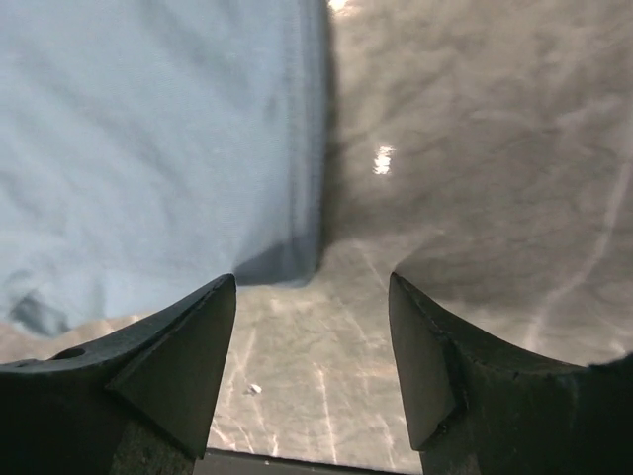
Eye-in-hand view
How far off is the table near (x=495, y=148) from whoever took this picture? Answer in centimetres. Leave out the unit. 11.0
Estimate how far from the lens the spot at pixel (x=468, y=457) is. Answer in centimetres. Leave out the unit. 7.1
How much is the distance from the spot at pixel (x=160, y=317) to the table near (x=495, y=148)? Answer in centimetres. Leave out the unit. 10.3
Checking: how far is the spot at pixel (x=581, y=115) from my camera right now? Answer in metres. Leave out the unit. 0.098
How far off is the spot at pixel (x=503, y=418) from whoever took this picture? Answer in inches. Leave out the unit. 2.2
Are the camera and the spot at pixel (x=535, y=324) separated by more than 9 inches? No.
